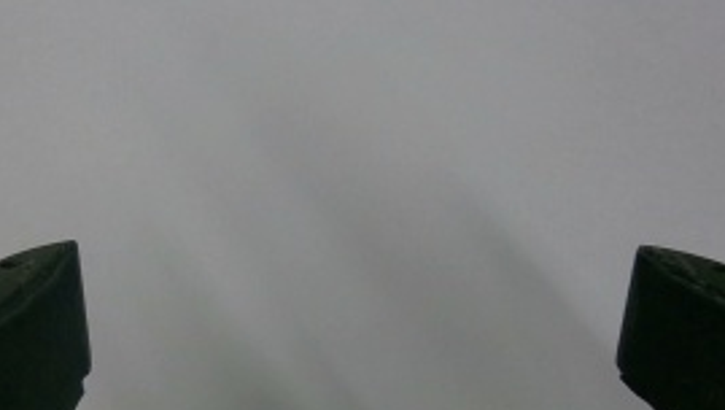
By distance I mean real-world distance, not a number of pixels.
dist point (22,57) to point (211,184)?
Roughly 74 mm.
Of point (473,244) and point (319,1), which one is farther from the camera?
Point (319,1).
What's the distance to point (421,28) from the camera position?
Roughly 208 mm.
